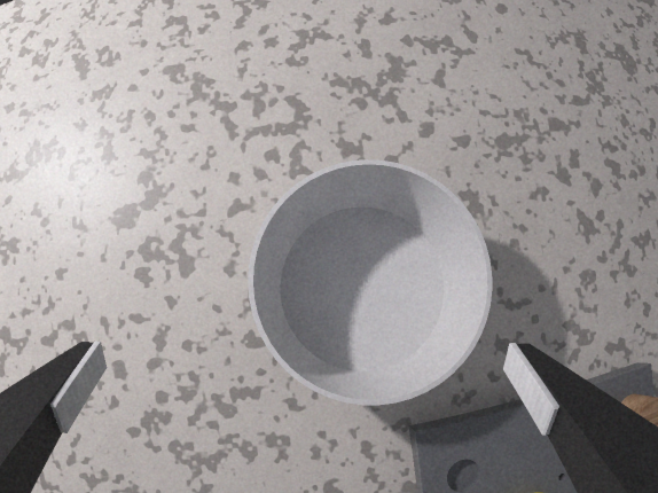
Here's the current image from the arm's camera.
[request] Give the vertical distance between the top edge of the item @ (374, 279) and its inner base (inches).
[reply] Approx. 1.7 inches.
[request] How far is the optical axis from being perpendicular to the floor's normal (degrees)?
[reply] Approx. 80°.
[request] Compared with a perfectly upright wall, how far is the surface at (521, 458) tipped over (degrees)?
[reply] Approx. 90°.
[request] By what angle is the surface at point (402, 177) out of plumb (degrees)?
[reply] Approx. 10°.
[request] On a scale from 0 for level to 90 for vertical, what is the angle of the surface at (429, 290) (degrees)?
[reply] Approx. 0°.
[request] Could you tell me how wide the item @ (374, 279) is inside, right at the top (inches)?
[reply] Approx. 4.3 inches.
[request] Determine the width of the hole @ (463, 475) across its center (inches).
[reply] Approx. 0.8 inches.
